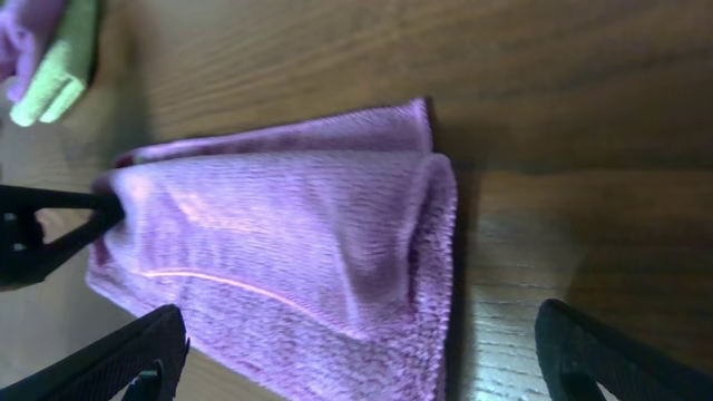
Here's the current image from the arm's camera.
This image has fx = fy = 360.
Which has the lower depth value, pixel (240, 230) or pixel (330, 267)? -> pixel (330, 267)
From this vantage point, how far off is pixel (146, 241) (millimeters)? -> 228 mm
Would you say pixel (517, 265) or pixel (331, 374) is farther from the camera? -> pixel (331, 374)
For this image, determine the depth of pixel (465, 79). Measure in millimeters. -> 124 mm
